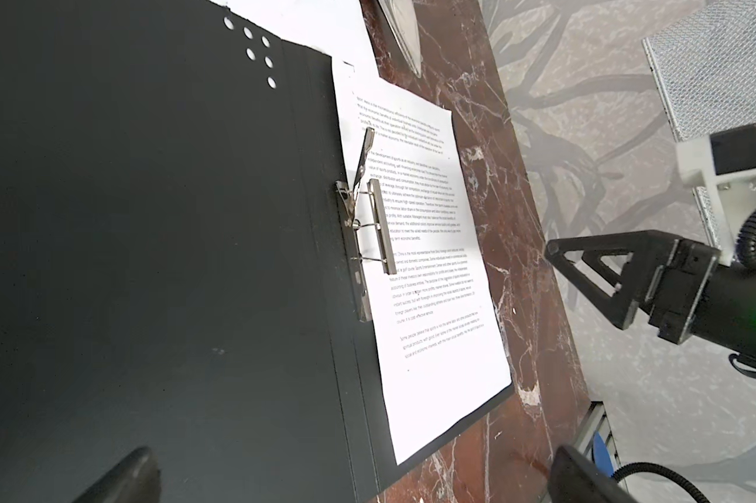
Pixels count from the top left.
gripper pushed 10 cm where it points... still short of the sheet located at (x=443, y=359)?

yes

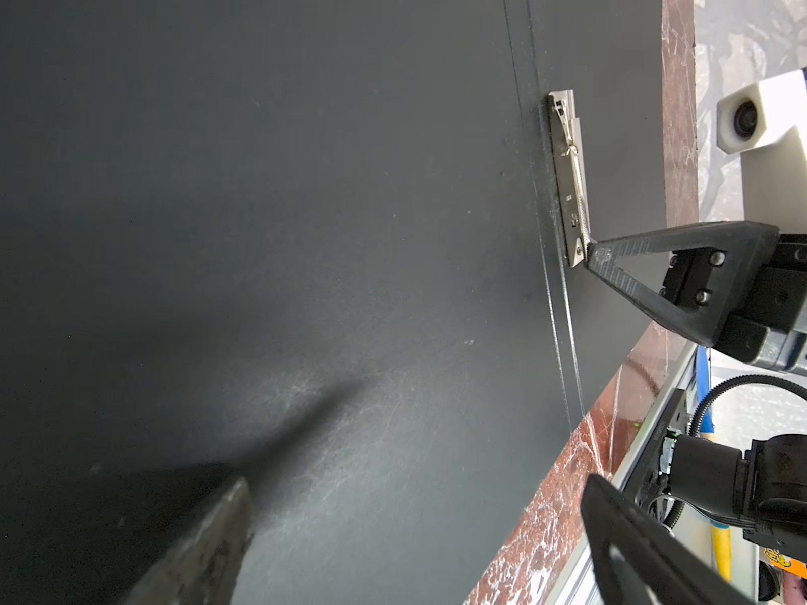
gripper pushed 10 cm where it points... still short of the metal clip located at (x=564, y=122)?

yes

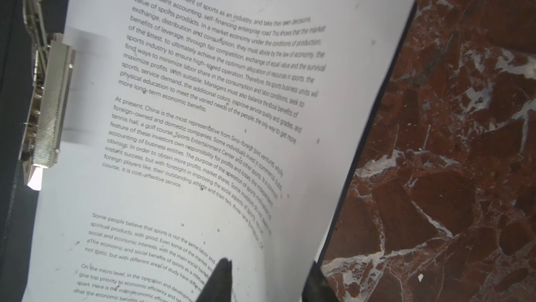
gripper pushed 20 cm where it points... still short of the metal clip?

no

